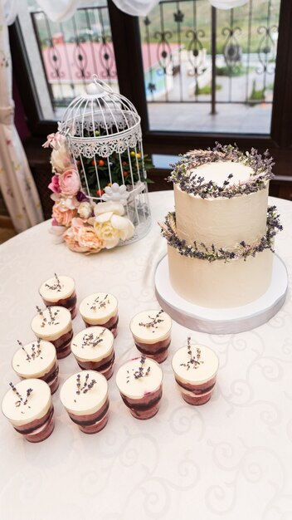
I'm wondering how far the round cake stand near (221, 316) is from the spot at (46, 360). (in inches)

~12.4 inches

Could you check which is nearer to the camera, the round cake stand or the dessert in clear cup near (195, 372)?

The dessert in clear cup

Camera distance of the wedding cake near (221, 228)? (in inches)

~37.0 inches

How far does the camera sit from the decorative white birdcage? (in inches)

~45.9 inches

